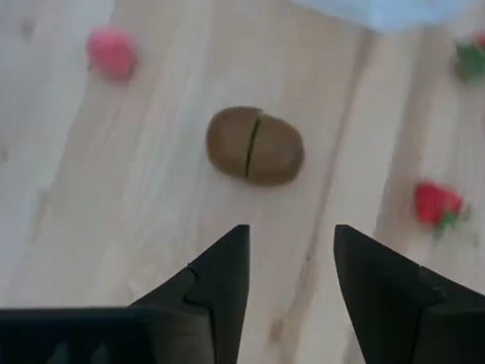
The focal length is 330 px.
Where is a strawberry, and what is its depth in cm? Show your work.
Pixel: (439, 200)
Opposite edges: (424, 224), (447, 186)
Size in the image = sqrt((447 - 424)^2 + (224 - 186)^2) = 44 px
Actual size: about 3.1 cm
Distance from the camera = focal length * actual size / size in the image = 330 * 3.1 / 44 = 23.2 cm
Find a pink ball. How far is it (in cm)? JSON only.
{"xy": [111, 46], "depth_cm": 22.1}
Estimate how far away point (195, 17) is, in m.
0.245
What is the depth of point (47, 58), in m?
0.231
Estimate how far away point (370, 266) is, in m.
0.077
